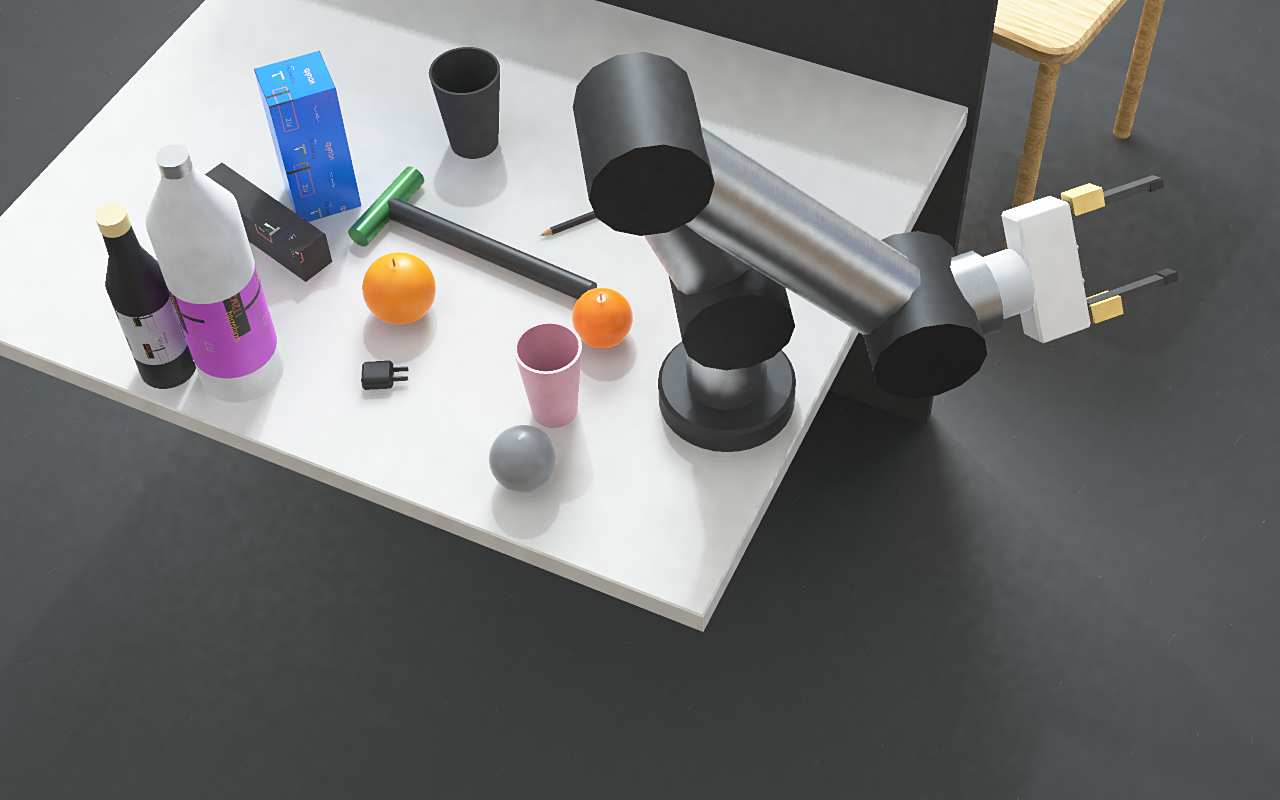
### Please tell me the depth of the spot at x=1006, y=299 as seen from the camera. (Unit: centimeters) A rough figure will do. Spell it out.
one hundred sixty-five centimetres

### how far away is the spot at x=758, y=369 from the camera in this shot
(Unit: centimeters) A rough figure will do. Spell it out.
one hundred seventy-three centimetres

### Please report the distance between the lens and the cup at x=544, y=358. (Unit: centimeters) A rough figure will do. Spell it out.
one hundred seventy-nine centimetres

### What's the distance to the spot at x=300, y=83 from the camera position (centimeters)? A rough figure will do. Spell it out.
one hundred eighty-seven centimetres

### Which is closer to the camera if you compare the plug at x=380, y=375 and the spot at x=432, y=530?
the plug at x=380, y=375

